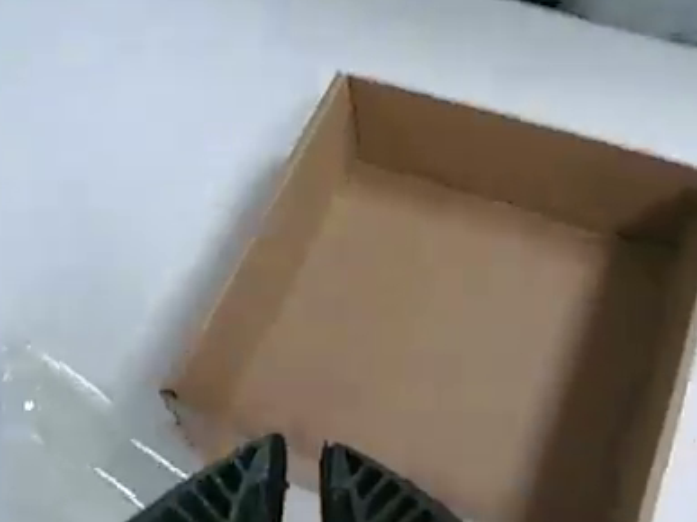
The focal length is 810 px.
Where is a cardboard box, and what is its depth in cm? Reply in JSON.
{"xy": [465, 297], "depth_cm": 32.9}
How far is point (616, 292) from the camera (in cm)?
32.6
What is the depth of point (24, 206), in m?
0.360
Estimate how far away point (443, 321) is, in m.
0.325
